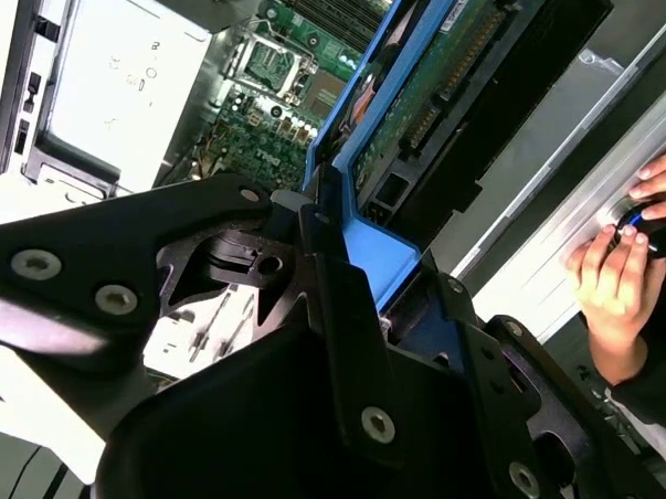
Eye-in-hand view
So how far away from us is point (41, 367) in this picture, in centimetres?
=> 6.4 cm
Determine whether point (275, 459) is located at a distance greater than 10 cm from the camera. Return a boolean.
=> false
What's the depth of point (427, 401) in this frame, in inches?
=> 3.3 in
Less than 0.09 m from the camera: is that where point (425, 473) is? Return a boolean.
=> true
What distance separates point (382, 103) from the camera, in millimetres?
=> 153 mm
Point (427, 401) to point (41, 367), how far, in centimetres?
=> 6.5 cm
